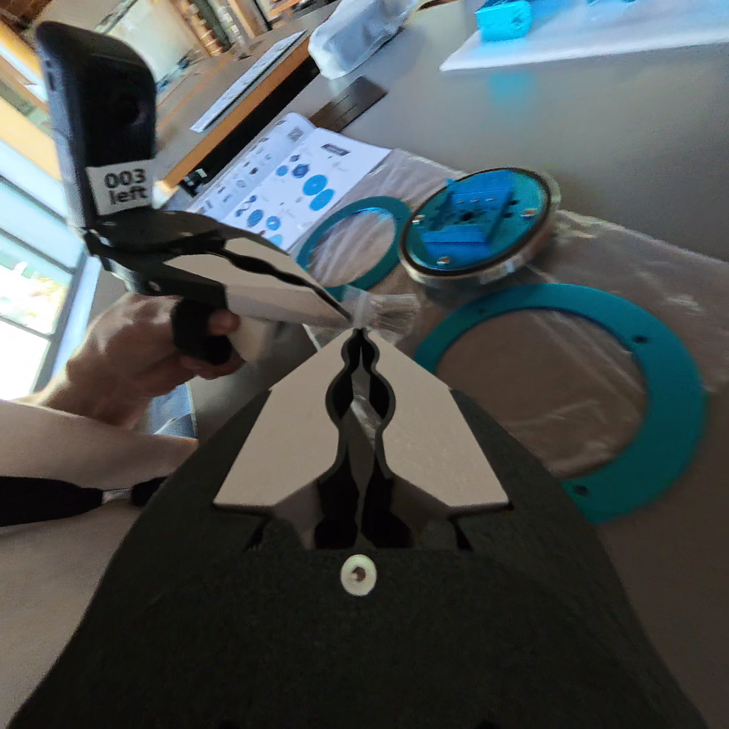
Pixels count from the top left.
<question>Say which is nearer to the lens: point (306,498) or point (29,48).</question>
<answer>Point (306,498).</answer>
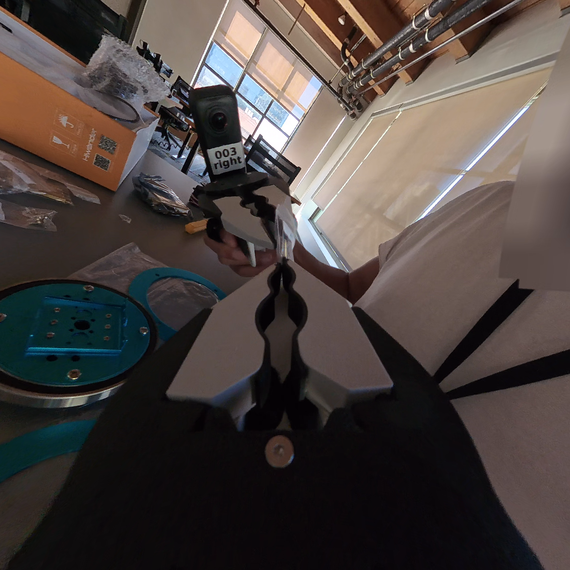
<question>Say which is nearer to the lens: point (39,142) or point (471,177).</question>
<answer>Point (39,142).</answer>
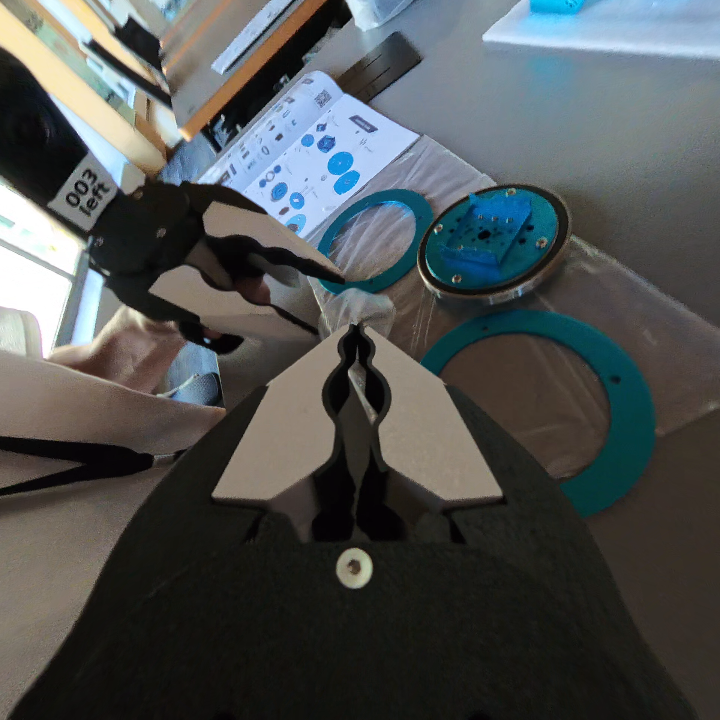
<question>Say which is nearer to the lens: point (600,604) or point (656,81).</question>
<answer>Point (600,604).</answer>
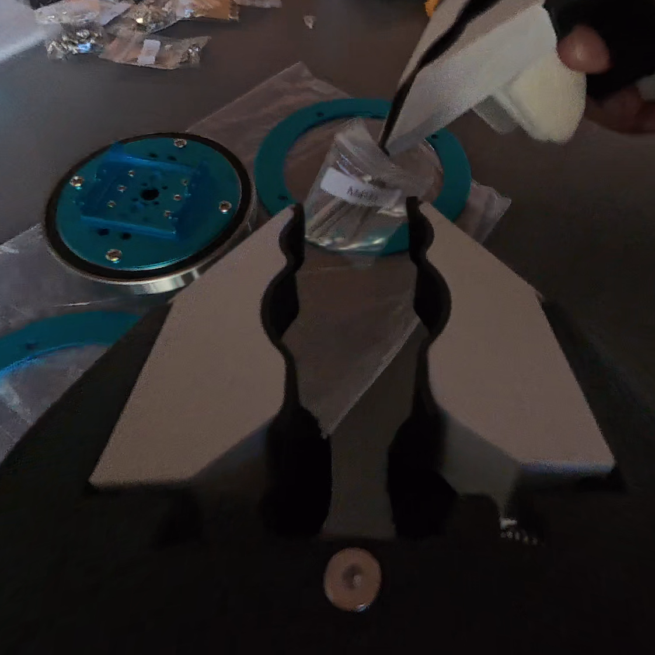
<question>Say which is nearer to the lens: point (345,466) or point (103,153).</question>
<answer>Point (345,466).</answer>
